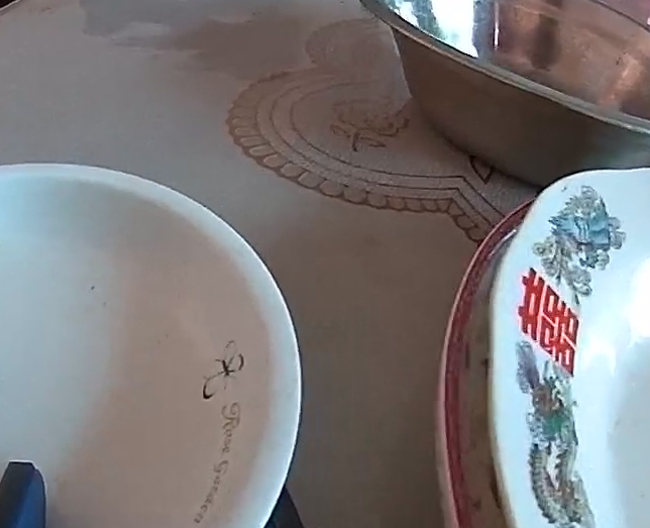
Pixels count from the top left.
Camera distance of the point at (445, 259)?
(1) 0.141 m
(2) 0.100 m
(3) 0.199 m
(3)
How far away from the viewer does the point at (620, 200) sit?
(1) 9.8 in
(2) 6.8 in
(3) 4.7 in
(2)
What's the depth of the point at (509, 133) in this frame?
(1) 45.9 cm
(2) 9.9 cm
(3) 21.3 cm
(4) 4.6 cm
(3)
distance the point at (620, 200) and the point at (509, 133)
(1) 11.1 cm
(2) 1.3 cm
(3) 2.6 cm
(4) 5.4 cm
(4)
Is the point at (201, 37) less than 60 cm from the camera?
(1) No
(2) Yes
(2)
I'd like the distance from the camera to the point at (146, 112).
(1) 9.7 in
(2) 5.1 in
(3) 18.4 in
(1)
